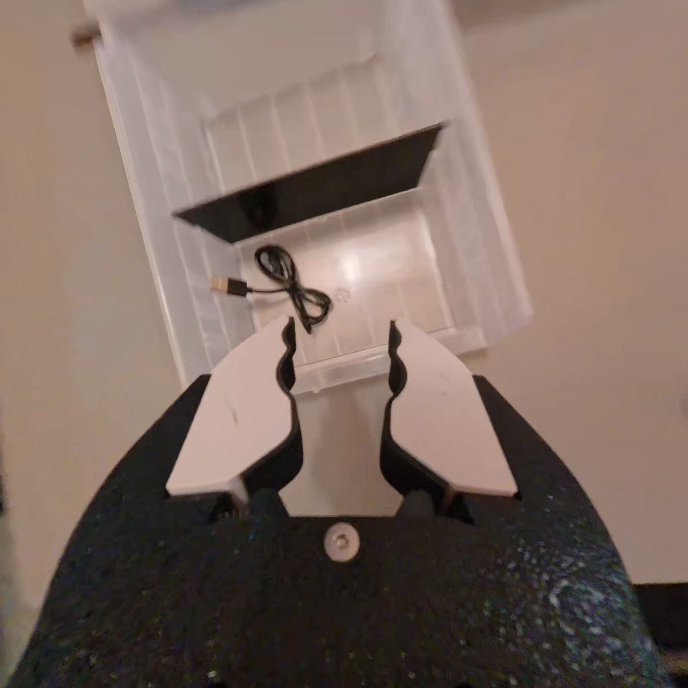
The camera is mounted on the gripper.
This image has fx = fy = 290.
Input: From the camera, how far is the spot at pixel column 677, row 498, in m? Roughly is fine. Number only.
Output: 0.25
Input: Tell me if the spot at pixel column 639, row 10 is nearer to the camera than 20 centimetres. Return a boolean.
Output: False
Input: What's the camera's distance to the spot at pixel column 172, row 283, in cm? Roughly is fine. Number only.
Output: 19
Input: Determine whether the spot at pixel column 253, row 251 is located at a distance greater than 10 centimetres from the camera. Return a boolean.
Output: True
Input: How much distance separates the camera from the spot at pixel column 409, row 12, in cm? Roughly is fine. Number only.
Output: 19
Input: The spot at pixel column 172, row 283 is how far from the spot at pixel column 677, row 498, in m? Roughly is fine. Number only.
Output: 0.44
